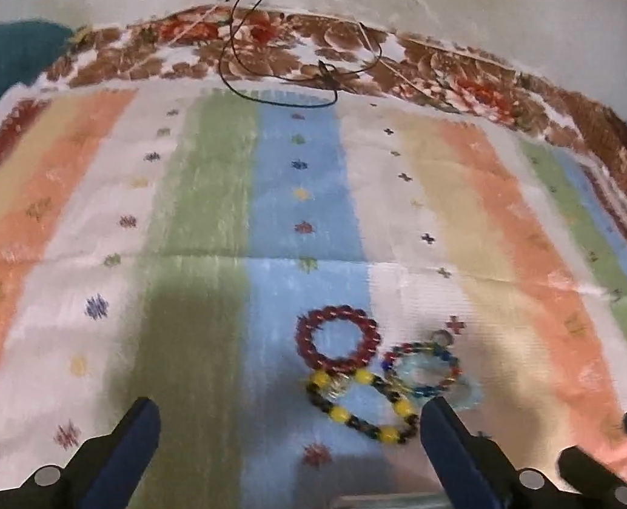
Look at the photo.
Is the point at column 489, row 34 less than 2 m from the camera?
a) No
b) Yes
b)
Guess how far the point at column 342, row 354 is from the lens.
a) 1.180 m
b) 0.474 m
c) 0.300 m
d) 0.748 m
c)
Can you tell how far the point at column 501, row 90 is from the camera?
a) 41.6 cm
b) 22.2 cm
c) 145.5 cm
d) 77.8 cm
d)
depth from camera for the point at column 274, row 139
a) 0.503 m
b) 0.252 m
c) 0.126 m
a)
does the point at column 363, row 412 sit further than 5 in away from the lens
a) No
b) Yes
b)
